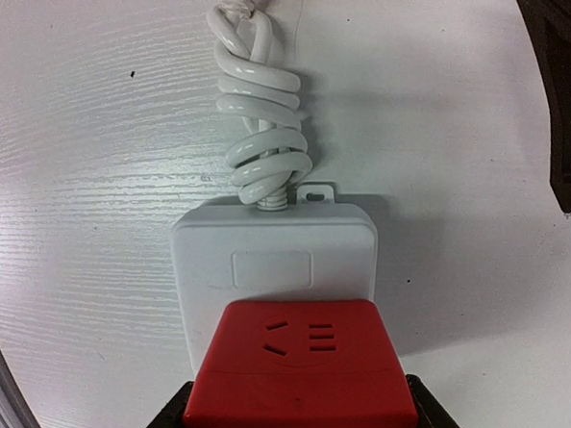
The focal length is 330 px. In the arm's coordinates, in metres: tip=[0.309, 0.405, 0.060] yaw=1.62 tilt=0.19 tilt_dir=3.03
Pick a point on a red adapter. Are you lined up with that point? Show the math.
Red adapter: at (300, 382)
Where the gripper would land: (294, 303)
Gap right in the picture ~ 0.000 m
Gap up in the picture ~ 0.021 m, ignoring height (the point only appears below the landing spot because of the viewpoint)
Picture right, in the arm's axes = (cos(yaw), sin(yaw)) = (cos(1.62), sin(1.62)) = (-0.049, 0.999)
Picture up, in the arm's axes = (-sin(yaw), cos(yaw)) = (-0.999, -0.049)
Move = gap right * picture right + gap up * picture up = 0.000 * (-0.049, 0.999) + 0.021 * (-0.999, -0.049) = (-0.021, -0.001) m
Goal = tip + move = (0.309, 0.405) + (-0.021, -0.001) = (0.288, 0.404) m
Distance to move = sqrt((-0.021)**2 + (-0.001)**2) = 0.021 m
Lined up (within 0.02 m)? 0.021 >= 0.02, so no
